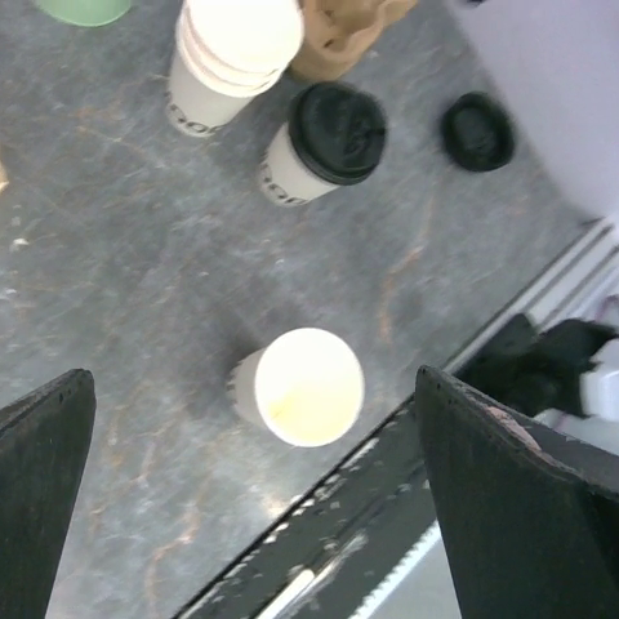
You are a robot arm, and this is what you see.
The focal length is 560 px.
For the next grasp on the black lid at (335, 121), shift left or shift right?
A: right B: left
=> A
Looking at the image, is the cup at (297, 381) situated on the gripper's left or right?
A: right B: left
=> A
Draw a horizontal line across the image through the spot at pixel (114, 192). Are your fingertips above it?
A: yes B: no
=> B
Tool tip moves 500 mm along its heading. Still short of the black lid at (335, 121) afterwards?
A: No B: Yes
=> A
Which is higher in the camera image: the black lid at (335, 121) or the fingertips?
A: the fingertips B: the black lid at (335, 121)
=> B
